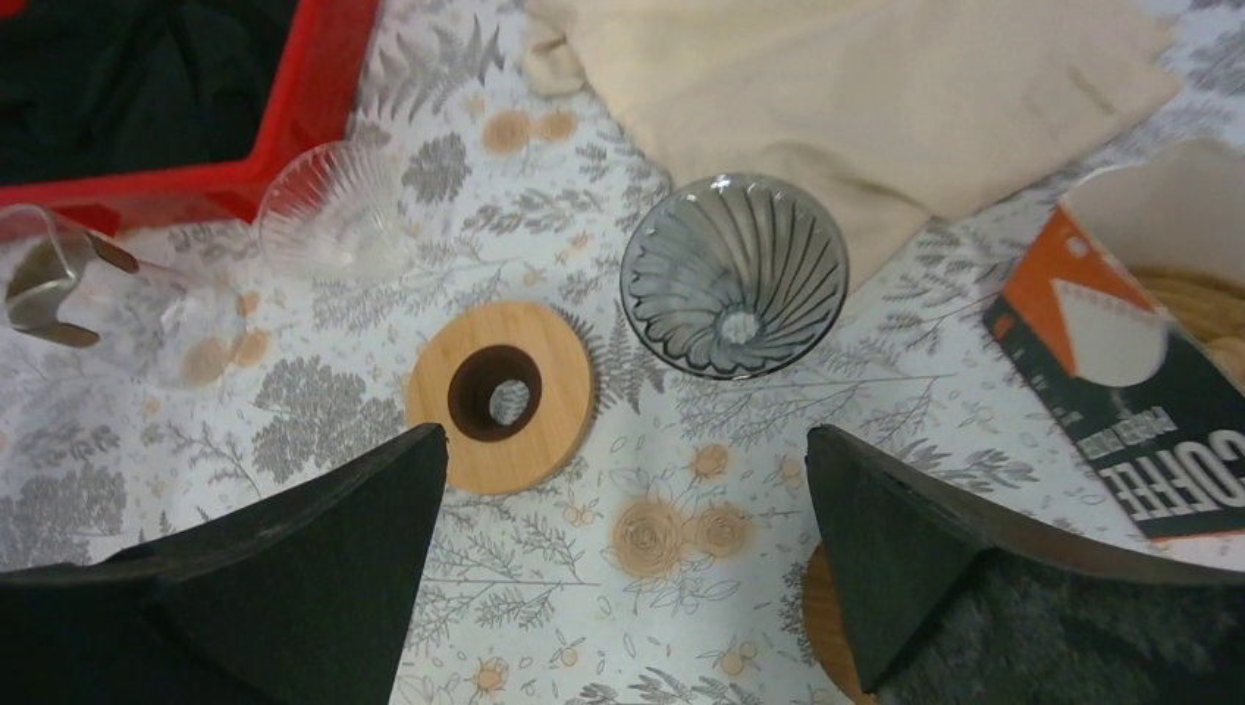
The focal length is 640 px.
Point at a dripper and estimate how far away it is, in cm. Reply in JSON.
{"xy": [736, 273], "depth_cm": 36.2}
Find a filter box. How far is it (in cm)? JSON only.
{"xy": [1131, 404], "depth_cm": 25.8}
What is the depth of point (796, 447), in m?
0.36
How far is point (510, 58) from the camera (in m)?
0.50
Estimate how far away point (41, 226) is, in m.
0.38
